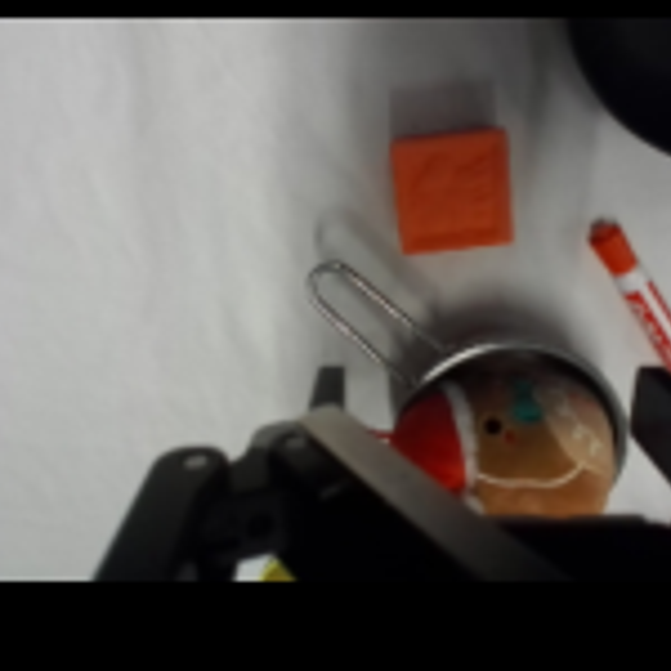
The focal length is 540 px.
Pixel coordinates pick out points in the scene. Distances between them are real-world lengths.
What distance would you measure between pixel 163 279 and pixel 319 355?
10.6cm

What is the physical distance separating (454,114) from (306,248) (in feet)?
0.371

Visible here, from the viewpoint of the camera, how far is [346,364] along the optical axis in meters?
0.346

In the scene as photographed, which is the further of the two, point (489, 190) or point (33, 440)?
point (33, 440)

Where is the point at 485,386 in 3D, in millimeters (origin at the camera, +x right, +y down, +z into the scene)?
(80, 27, 283)

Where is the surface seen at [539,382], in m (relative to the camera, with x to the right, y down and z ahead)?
(0.109, 0.025, 0.283)

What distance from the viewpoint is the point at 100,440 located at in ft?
1.267

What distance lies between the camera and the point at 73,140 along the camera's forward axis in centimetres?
31.4

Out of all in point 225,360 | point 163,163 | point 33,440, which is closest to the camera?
point 163,163

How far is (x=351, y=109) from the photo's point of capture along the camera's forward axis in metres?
0.290

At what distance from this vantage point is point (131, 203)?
0.324 meters

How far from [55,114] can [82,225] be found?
63 mm

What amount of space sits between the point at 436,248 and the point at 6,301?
0.270 metres

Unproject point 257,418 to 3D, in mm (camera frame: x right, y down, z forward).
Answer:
(-51, 54, 368)

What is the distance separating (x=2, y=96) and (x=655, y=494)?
0.471 m

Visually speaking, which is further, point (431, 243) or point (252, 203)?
point (252, 203)

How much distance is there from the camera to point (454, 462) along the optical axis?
0.267m

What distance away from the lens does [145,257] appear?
0.335m

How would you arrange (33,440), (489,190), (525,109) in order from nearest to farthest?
(489,190), (525,109), (33,440)

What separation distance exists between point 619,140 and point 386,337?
0.570ft

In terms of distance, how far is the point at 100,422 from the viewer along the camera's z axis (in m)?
0.381

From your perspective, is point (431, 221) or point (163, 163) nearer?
point (431, 221)

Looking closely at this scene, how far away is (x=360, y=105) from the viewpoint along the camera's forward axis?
0.949 feet
